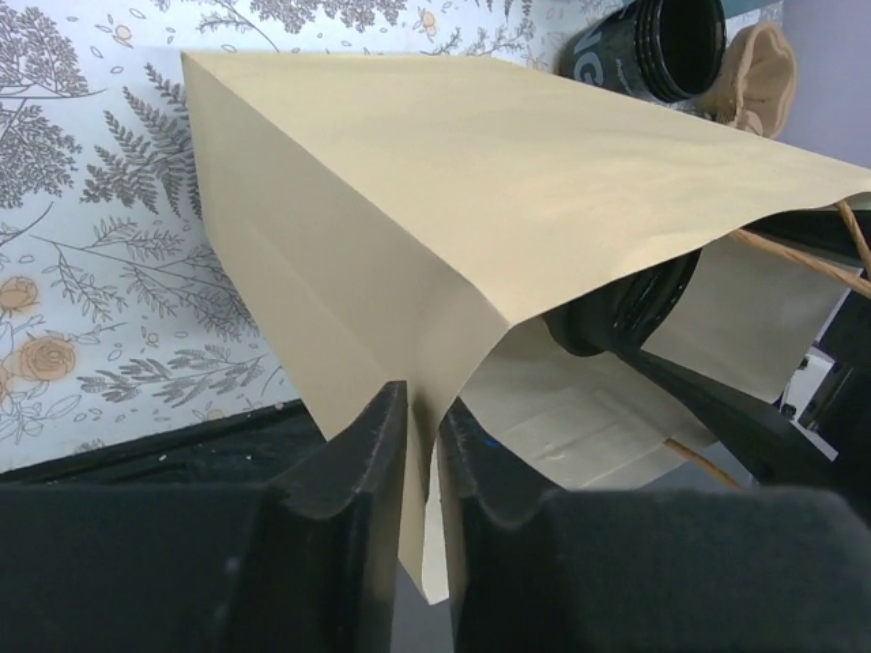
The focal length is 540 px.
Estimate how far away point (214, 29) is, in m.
0.33
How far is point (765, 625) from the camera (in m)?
0.03
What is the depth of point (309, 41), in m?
0.36
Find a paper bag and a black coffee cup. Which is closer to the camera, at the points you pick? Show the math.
Paper bag: pixel (403, 207), depth ≈ 13.8 cm
Black coffee cup: pixel (658, 48), depth ≈ 37.8 cm
Comparison: 13.8 < 37.8
Closer to the camera: paper bag
